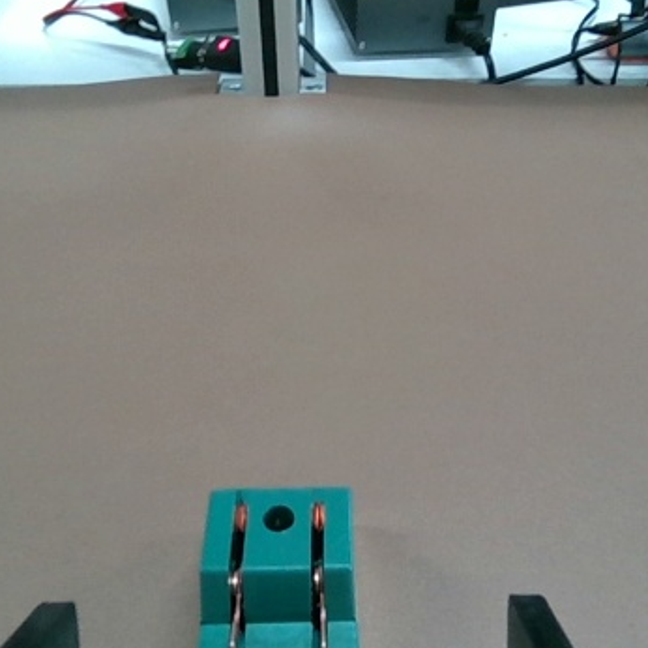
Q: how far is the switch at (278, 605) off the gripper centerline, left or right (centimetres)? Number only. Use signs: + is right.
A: -0.7
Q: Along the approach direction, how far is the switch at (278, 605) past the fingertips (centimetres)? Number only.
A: 2.8
